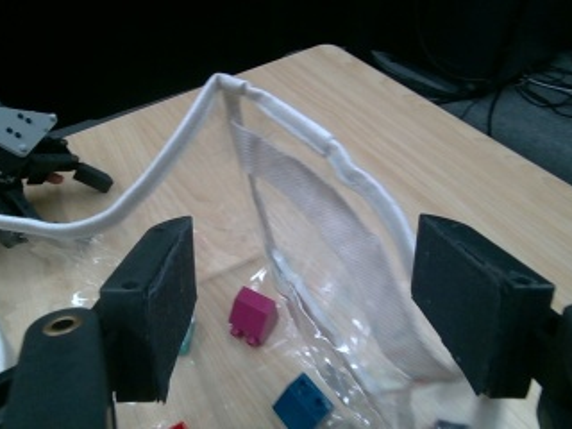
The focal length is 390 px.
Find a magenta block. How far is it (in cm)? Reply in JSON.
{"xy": [251, 315], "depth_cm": 31.2}
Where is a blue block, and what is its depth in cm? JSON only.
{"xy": [301, 401], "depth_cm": 26.5}
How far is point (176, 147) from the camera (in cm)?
18.3
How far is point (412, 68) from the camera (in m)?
1.67
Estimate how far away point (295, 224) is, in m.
0.41
